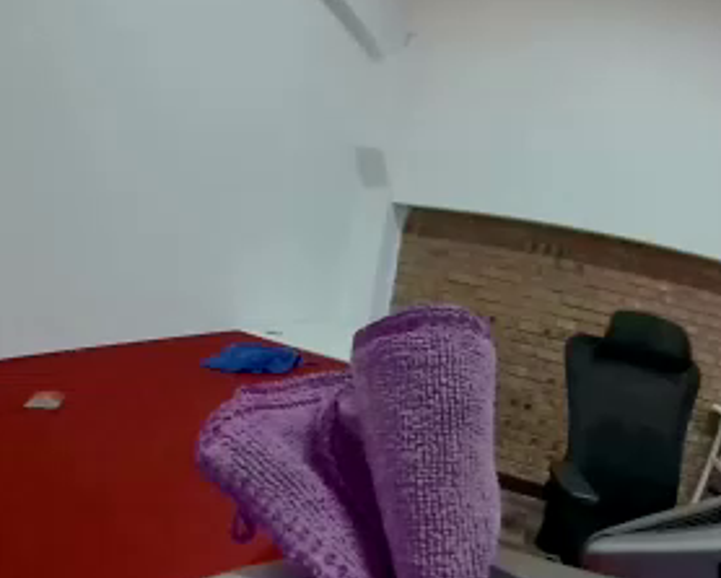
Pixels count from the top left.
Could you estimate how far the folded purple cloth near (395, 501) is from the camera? about 7.4cm
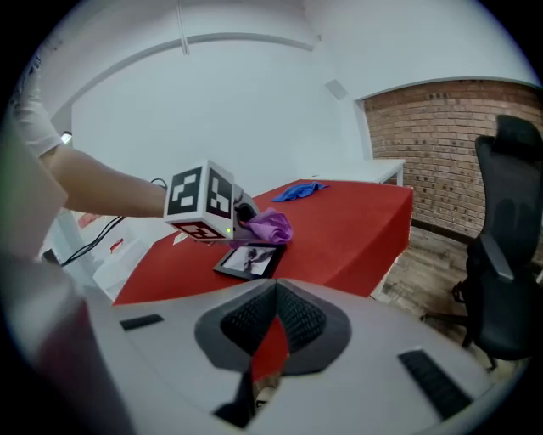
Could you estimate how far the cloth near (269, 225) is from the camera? about 25.2cm
